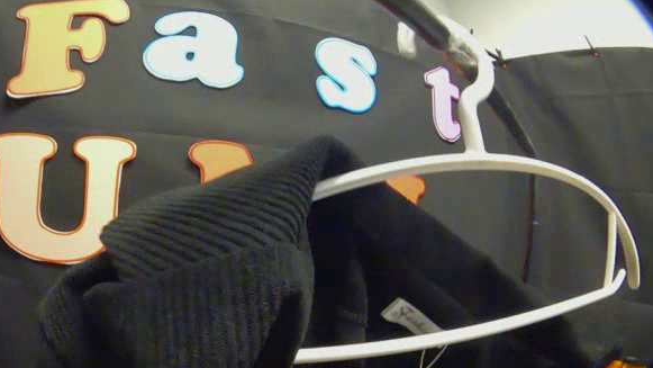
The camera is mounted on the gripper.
Q: What's the z-distance of the point at (32, 41) from the camera? Use centimetres.
A: Depth: 61.4cm.
Q: Less than 9cm between the lens and the point at (398, 11)? Write 1 for yes and 0 for no.
A: 0
Q: For this image, determine the depth of the point at (115, 156). Use centimetres.
A: The depth is 68.9cm.
Q: If you stretched a string from the point at (398, 11) straight to the point at (27, 7), how long would it be? Use centimetres.
A: approx 99.6cm
Q: Tell me how far into the scene the point at (27, 7) sits, measured from the camera. Use centimetres.
A: About 60.9cm from the camera.
Q: How far from the camera would you say the point at (105, 140) is? Use centimetres.
A: Around 68.0cm.
Q: From where this photo was taken, how far away is the point at (55, 109)? Use centimetres.
A: 63.3cm.
